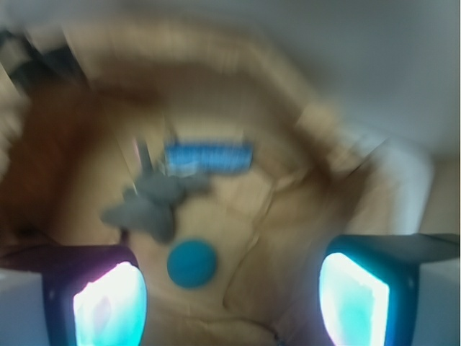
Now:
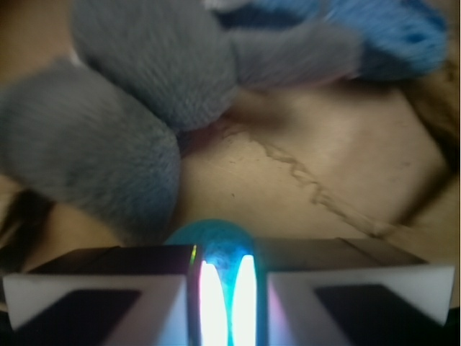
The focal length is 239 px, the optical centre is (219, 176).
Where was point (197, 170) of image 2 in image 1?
[194, 212]
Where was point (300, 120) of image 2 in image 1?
[228, 188]
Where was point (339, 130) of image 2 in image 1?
[243, 190]
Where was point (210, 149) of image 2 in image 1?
[197, 204]
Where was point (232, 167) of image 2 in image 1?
[206, 209]
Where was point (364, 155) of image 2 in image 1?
[255, 198]
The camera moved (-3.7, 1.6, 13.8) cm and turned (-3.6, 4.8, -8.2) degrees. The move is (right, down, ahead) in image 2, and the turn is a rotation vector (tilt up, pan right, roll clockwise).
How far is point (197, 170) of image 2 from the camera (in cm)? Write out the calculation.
Match in image 1: (194, 212)
Lens distortion: small
Without the rotation = (194, 212) rotated by (3.6, -4.8, 8.2) degrees = (170, 192)
Parallax in x = 170 − 197 = -27 px
Pixels from centre = 170 − 219 = -49 px
Depth = (focal length × move right − pixels from centre × move ahead) ÷ parallax = (239 × (-3.7) − (-49) × 13.8) ÷ (-27) = (-884.3 − (-676.2)) ÷ (-27) = -208.1 ÷ (-27) = 7.7 cm
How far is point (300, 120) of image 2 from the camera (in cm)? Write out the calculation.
Match in image 1: (228, 188)
Lens distortion: small
Without the rotation = (228, 188) rotated by (3.6, -4.8, 8.2) degrees = (207, 173)
Parallax in x = 207 − 300 = -93 px
Pixels from centre = 207 − 219 = -12 px
Depth = (focal length × move right − pixels from centre × move ahead) ÷ parallax = (239 × (-3.7) − (-12) × 13.8) ÷ (-93) = (-884.3 − (-165.6)) ÷ (-93) = -718.7 ÷ (-93) = 7.7 cm
